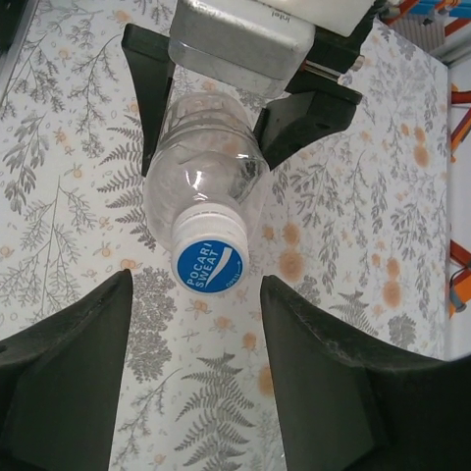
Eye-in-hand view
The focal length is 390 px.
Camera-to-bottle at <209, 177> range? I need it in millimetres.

163

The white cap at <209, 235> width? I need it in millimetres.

27

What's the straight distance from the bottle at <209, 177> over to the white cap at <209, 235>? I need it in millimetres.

36

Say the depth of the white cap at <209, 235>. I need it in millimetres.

136

